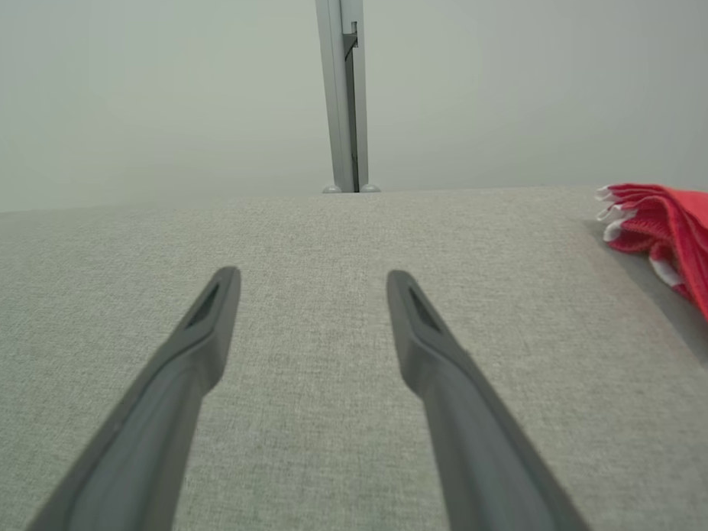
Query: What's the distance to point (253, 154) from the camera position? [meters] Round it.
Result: 0.67 m
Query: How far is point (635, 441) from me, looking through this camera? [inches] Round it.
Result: 6 in
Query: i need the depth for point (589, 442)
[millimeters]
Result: 163 mm
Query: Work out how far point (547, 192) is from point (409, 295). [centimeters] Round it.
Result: 33 cm
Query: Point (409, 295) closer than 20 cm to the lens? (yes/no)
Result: Yes
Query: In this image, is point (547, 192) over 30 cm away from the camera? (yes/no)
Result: Yes
